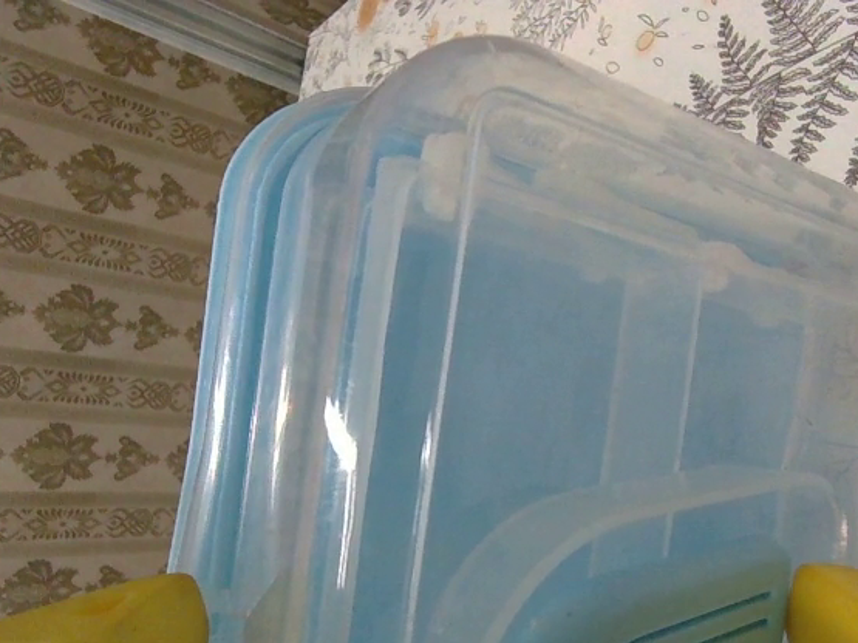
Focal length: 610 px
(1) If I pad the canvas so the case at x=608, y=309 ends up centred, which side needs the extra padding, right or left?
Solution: right
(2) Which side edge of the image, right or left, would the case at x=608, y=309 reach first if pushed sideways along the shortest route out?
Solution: right
